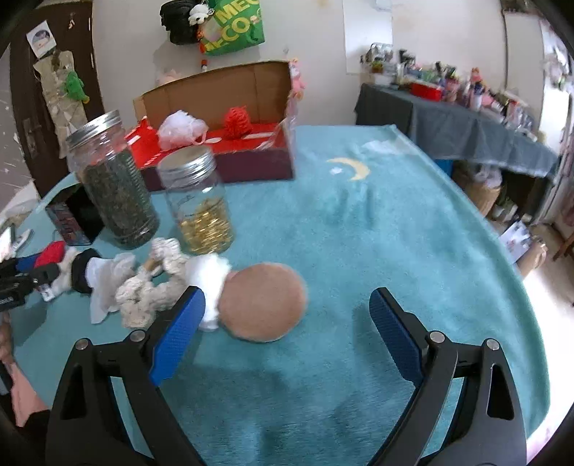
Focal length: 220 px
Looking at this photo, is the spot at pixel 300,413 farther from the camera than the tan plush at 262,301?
No

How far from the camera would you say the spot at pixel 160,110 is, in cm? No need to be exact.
41 cm

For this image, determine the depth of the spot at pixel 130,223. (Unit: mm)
171 mm

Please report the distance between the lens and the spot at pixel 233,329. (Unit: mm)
117 mm

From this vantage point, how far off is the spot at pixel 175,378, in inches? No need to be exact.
4 in

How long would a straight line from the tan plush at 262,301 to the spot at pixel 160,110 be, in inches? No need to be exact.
20 in

